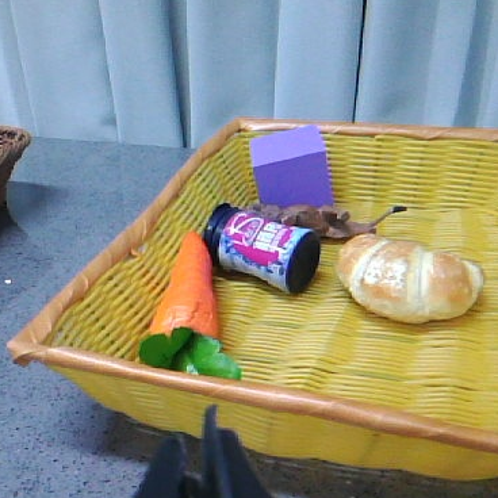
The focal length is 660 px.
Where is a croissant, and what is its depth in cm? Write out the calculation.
Position in the image: (406, 280)
Endpoints: (338, 260), (475, 303)
Size in pixels = sqrt((475 - 338)^2 + (303 - 260)^2) = 144 px
Physical size ≈ 9.2 cm
Depth = focal length * physical size / size in pixels = 660 * 9.2 / 144 = 42.2 cm
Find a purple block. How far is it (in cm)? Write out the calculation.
Position in the image: (288, 165)
Endpoints: (253, 175), (328, 164)
Size in pixels = sqrt((328 - 253)^2 + (175 - 164)^2) = 76 px
Physical size ≈ 6.0 cm
Depth = focal length * physical size / size in pixels = 660 * 6.0 / 76 = 52.1 cm
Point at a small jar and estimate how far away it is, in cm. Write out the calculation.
Position in the image: (263, 248)
Endpoints: (205, 232), (317, 266)
Size in pixels = sqrt((317 - 205)^2 + (266 - 232)^2) = 117 px
Physical size ≈ 8.8 cm
Depth = focal length * physical size / size in pixels = 660 * 8.8 / 117 = 49.6 cm
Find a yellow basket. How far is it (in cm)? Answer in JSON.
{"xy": [325, 401], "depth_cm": 28.6}
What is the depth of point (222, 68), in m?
0.739
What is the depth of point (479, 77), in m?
0.671
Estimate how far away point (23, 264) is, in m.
0.565
